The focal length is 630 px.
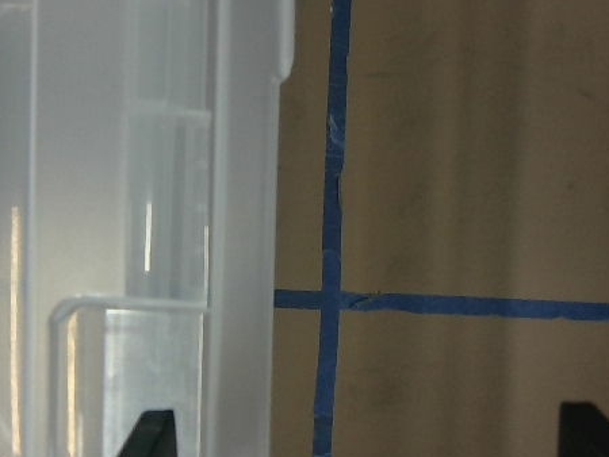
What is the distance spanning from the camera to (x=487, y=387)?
0.339m

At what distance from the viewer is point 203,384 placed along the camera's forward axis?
17.8 cm

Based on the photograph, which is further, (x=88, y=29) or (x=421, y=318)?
(x=421, y=318)

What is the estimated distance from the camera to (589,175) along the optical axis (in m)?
0.325

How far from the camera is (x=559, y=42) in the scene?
317 millimetres

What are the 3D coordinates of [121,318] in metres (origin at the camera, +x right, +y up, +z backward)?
(-0.056, -0.027, -0.193)

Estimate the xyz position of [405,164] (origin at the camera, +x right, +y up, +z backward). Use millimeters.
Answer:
(53, 34, -326)

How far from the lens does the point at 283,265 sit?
334 millimetres

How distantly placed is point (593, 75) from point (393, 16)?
10.8cm

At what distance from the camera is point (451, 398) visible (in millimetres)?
340

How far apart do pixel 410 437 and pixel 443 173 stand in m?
0.143

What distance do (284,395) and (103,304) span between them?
6.67 inches

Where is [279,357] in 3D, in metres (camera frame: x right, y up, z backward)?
(-0.013, -0.069, -0.340)

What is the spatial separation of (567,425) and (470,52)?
225 millimetres

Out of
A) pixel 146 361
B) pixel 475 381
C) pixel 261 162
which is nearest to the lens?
pixel 261 162

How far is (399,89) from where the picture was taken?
1.056 feet

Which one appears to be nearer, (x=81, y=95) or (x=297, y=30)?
(x=81, y=95)

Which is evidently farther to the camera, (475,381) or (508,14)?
(475,381)

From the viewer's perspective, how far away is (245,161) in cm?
17.0

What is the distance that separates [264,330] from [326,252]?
15.2 cm

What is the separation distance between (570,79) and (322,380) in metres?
0.205

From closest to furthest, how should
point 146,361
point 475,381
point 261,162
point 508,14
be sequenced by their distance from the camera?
point 261,162
point 146,361
point 508,14
point 475,381

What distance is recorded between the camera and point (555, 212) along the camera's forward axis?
1.074 ft
